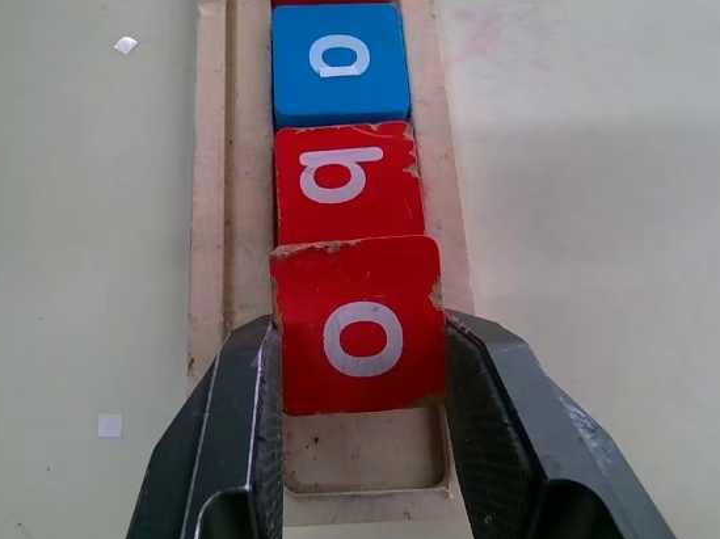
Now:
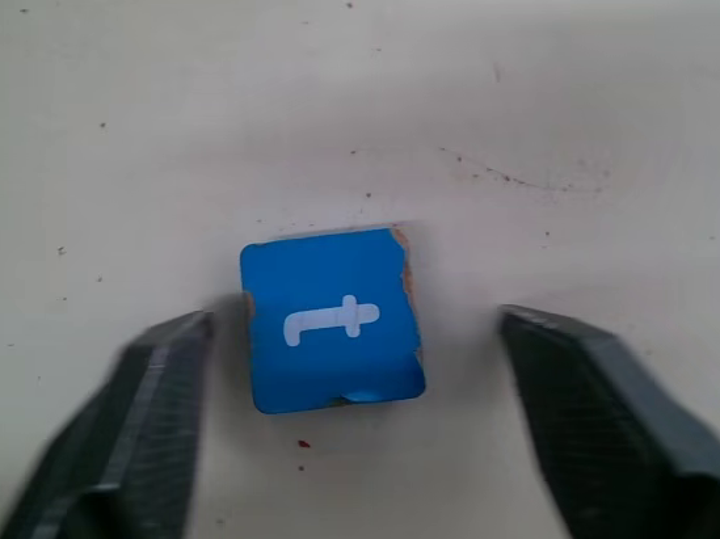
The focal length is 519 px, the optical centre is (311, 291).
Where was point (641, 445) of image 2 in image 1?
on the gripper
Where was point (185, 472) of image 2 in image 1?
on the gripper
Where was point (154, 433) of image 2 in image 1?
on the gripper
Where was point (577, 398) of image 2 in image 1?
on the gripper
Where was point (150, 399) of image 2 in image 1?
on the gripper
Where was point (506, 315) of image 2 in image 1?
on the gripper
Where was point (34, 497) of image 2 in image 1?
on the gripper
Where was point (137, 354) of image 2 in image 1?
on the gripper
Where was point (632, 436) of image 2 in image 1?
on the gripper
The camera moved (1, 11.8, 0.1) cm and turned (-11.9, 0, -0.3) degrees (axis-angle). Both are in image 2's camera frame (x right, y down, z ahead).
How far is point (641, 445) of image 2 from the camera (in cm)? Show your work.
In image 1: it moves with the camera, so can't triangulate
Depth by eye ≈ 6.2 cm
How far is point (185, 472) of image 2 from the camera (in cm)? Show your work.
In image 1: it moves with the camera, so can't triangulate
Depth by eye ≈ 7.9 cm
